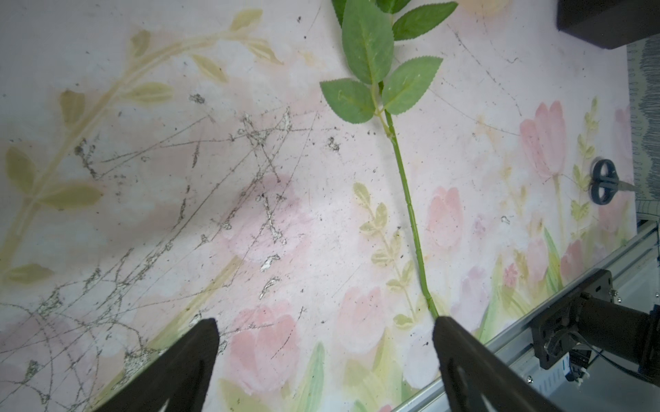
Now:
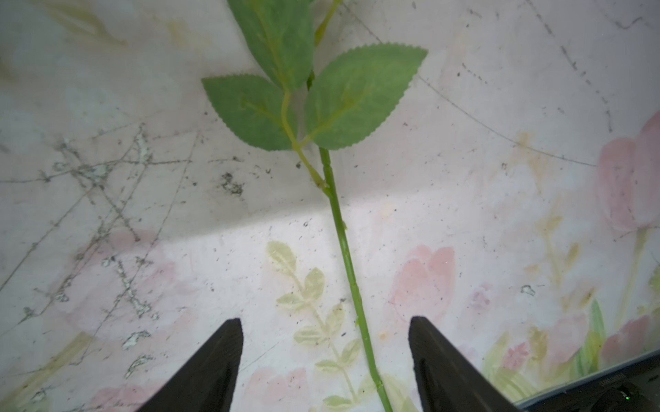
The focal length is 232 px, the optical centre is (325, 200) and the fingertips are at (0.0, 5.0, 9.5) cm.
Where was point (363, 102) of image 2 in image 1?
[413, 85]
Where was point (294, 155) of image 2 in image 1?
[368, 125]
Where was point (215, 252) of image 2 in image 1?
[323, 191]
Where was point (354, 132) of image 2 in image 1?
[407, 103]
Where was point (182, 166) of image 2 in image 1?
[307, 132]
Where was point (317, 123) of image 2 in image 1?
[390, 99]
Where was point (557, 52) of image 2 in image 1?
[485, 73]
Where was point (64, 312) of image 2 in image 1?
[226, 239]
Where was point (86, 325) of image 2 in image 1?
[239, 250]
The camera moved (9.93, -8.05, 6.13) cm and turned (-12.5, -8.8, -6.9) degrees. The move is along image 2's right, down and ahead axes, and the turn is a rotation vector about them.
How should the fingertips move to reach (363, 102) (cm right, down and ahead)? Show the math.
Match in image 1: (413, 85)
Lens distortion: small
Corrected for the turn = (413, 85) rotated by (12.5, 8.8, 6.9) degrees = (495, 16)
Shift in x = 495 - 363 = 132 px
Pixels from centre = 495 - 325 = 170 px
Depth = (focal length · move right - pixels from centre · move ahead) / shift = (232 · 9.93 - 170 · 6.13) / 132 = (2303.76 - 1042.1) / 132 = 1261.66 / 132 = 9.6 cm
Right of the camera ≈ 1.5 cm
Down from the camera ≈ -3.8 cm
Offset = (right, down, depth) - fingertips = (1.5, -3.8, 9.6) - (0.0, 5.0, 9.5) = (1.5, -8.8, 0.1) cm
Between the fingers? no
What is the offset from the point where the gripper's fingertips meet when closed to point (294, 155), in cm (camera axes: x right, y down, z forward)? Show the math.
Match in image 1: (368, 125)
Lens distortion: small
Corrected for the turn = (368, 125) rotated by (12.5, 8.8, 6.9) degrees = (427, 68)
Shift in x = 427 - 294 = 133 px
Pixels from centre = 427 - 325 = 102 px
Depth = (focal length · move right - pixels from centre · move ahead) / shift = (232 · 9.93 - 102 · 6.13) / 133 = (2303.76 - 625.26) / 133 = 1678.5 / 133 = 12.6 cm
Right of the camera = (x - centre x) · depth / focal length = (294 - 325) · 12.6 / 232 = -1.7 cm
Down from the camera = (y - centre y) · depth / focal length = (155 - 200) · 12.6 / 232 = -2.4 cm
Offset = (right, down, depth) - fingertips = (-1.7, -2.4, 12.6) - (0.0, 5.0, 9.5) = (-1.7, -7.4, 3.1) cm
Between the fingers? no
